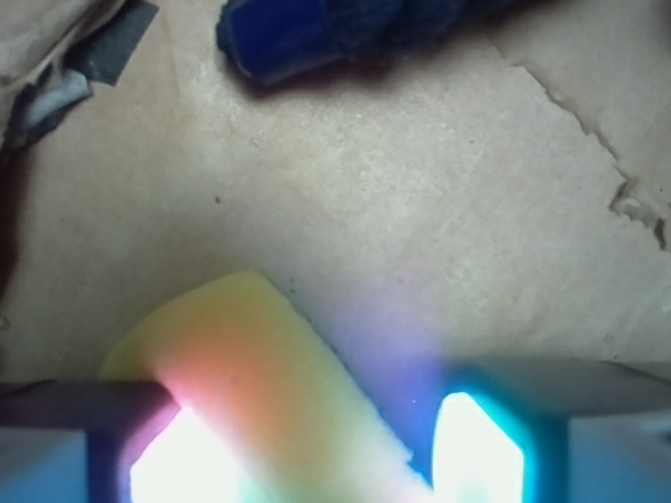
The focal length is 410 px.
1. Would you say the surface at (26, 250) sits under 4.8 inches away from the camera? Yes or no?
Yes.
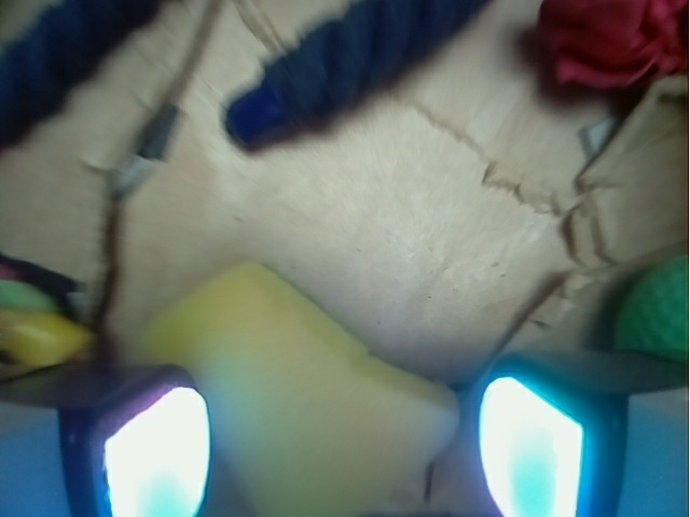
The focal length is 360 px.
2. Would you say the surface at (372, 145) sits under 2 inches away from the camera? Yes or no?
No.
